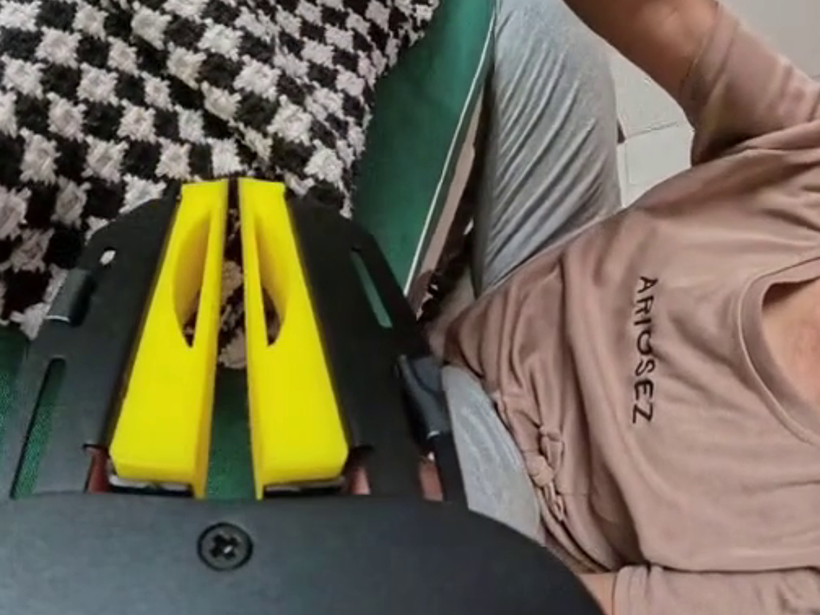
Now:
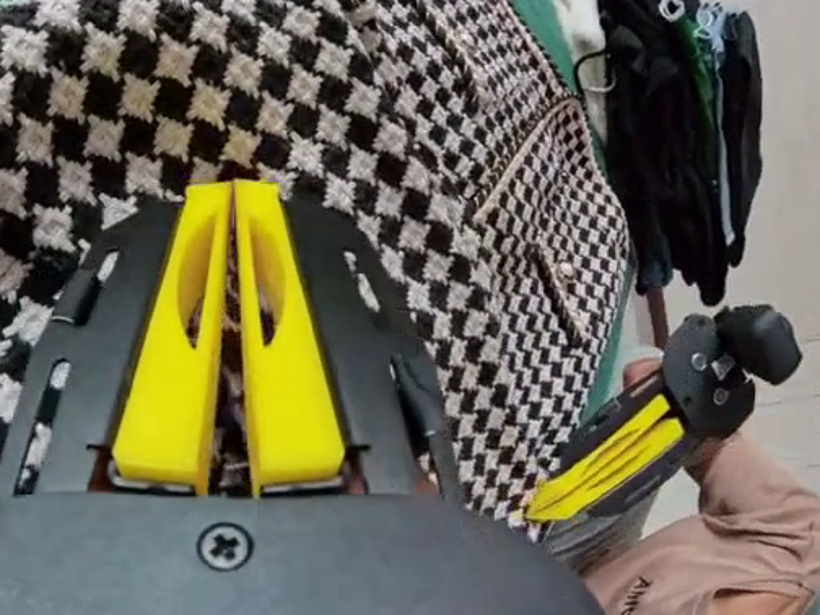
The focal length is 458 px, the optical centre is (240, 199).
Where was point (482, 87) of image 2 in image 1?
out of view
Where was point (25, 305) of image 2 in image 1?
out of view
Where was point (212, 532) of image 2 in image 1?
on the gripper
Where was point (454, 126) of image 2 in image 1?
out of view
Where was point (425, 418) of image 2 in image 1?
on the gripper
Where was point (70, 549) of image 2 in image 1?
on the gripper
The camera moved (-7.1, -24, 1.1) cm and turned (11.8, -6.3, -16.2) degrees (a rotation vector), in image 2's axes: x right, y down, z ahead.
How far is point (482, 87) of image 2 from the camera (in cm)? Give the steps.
Match in image 1: out of view, so can't triangulate
Depth by eye ≈ 29.0 cm
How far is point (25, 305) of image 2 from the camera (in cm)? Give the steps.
Match in image 1: out of view, so can't triangulate
Depth by eye ≈ 13.0 cm
